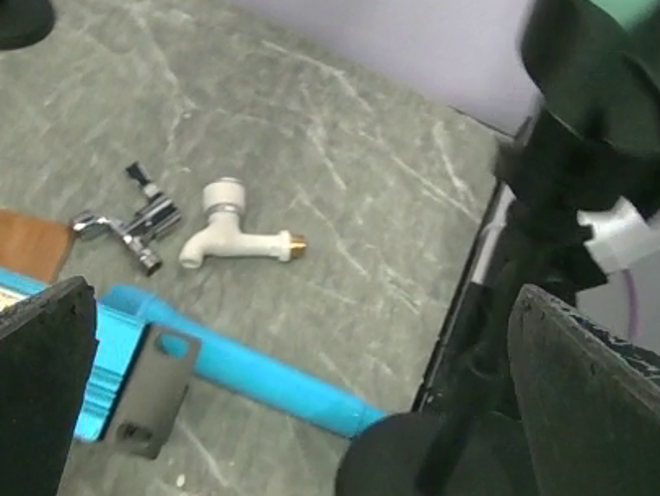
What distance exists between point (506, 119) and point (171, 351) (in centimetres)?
67.8

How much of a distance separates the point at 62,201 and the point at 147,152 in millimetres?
96

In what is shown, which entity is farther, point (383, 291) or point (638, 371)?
point (383, 291)

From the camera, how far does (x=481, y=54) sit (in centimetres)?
80.0

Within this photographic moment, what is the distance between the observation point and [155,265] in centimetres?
59.2

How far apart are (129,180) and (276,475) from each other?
29.9cm

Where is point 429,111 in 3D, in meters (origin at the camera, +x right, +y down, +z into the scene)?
(0.115, -0.158, 0.808)

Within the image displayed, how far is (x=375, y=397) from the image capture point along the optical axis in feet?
1.91

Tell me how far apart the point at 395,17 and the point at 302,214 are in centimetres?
29.2

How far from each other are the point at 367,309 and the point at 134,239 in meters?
0.21

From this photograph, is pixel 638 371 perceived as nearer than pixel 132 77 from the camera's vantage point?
Yes

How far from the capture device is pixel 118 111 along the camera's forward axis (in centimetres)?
69.2

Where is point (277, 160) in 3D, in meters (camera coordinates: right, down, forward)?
(-0.053, -0.088, 0.708)

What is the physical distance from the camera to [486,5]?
756 mm

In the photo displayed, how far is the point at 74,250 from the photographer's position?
1.941 feet

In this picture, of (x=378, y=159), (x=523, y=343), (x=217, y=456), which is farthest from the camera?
(x=378, y=159)

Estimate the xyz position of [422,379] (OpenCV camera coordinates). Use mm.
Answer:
(79, 111, 605)

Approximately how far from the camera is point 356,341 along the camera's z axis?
0.61 meters

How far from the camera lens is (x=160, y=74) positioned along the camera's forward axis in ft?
2.42

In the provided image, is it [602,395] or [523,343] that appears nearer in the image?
[602,395]

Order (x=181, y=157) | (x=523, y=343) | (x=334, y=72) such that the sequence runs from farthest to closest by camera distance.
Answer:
(x=334, y=72) > (x=181, y=157) > (x=523, y=343)

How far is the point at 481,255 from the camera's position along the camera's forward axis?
27.41 inches

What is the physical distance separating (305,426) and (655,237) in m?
0.30
